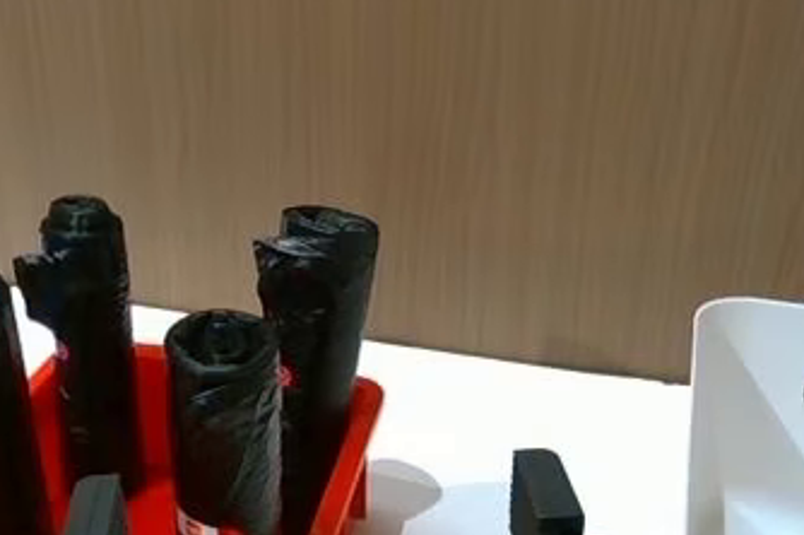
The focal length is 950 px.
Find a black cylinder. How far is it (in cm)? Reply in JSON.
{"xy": [222, 355], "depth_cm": 33.6}
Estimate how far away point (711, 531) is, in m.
0.468
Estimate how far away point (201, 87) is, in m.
0.634
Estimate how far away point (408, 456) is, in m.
0.541
